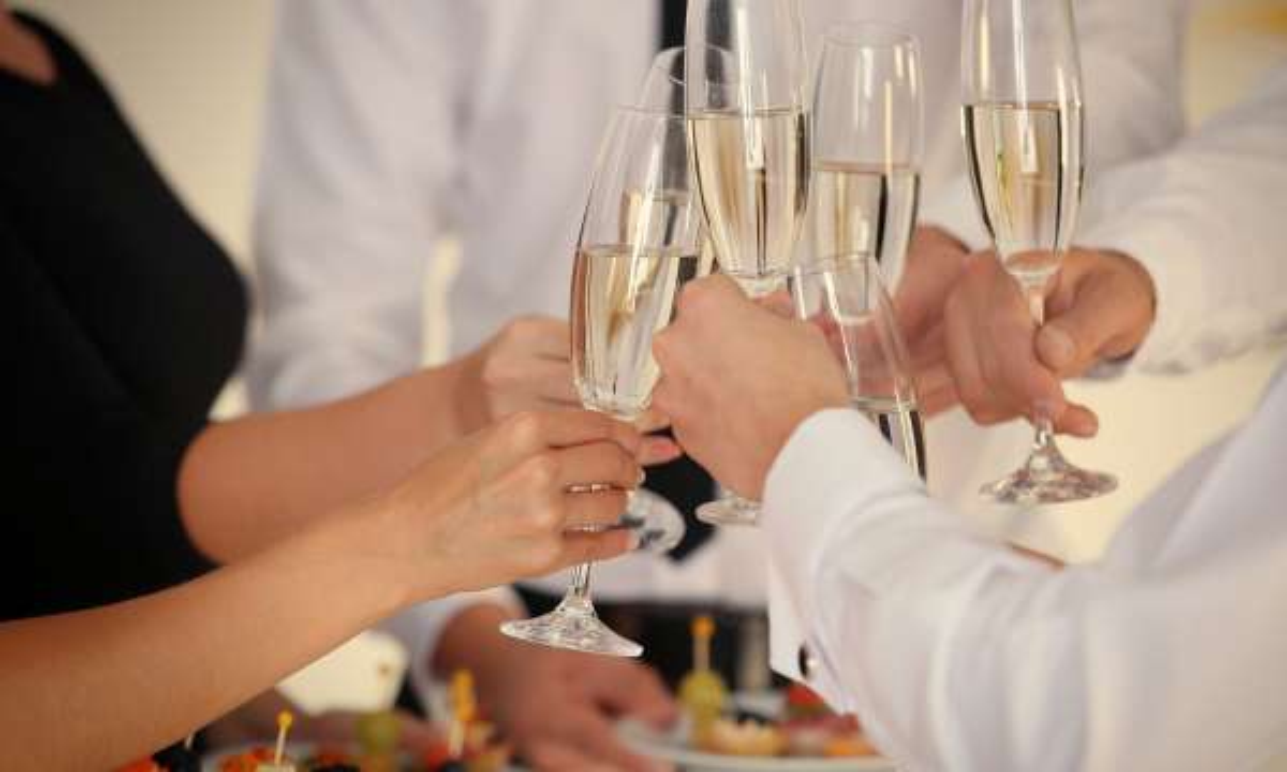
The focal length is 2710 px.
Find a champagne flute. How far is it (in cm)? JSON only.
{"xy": [625, 309], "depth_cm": 109.0}
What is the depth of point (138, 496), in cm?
143.8
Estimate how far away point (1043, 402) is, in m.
1.236
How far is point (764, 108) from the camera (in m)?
1.093
